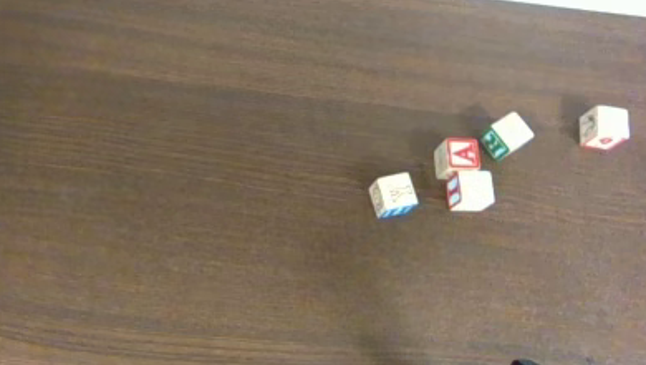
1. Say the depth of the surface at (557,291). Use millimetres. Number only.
527
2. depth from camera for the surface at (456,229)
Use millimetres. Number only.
530
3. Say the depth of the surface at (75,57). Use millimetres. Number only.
520
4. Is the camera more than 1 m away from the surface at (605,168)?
No.
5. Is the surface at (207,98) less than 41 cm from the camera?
No.
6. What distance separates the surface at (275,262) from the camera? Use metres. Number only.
0.486
